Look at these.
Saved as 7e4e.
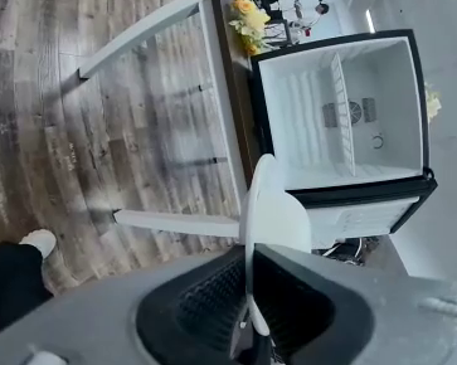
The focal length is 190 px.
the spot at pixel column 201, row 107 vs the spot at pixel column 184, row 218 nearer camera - The spot at pixel column 184, row 218
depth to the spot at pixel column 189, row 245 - 144.6 cm
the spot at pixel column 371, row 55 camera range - 40.6 cm
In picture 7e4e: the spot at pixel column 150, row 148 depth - 113.4 cm
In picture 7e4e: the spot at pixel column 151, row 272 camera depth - 8.3 cm
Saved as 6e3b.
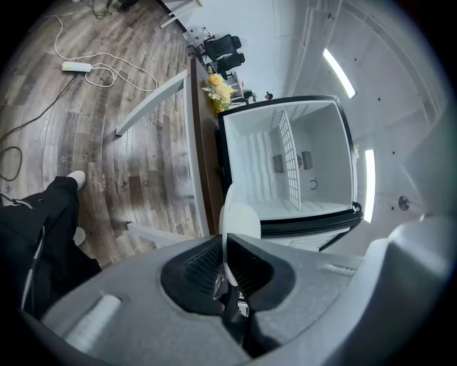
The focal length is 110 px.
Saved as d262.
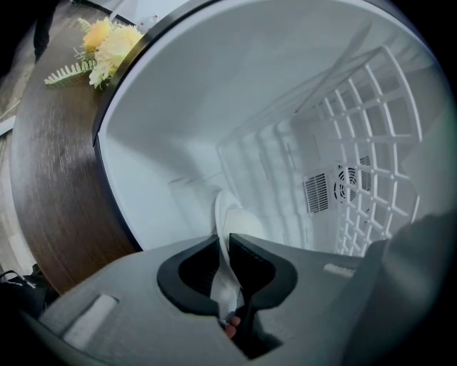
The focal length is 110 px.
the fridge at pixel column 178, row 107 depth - 6.2 cm
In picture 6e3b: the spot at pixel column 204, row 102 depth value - 32.3 cm
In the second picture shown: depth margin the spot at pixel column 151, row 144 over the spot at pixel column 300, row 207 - 54.0 cm
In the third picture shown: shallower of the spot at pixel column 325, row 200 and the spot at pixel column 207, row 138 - The spot at pixel column 207, row 138
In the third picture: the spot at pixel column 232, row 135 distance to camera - 19.0 cm
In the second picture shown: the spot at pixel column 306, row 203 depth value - 36.9 cm
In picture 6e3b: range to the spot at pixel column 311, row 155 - 45.0 cm
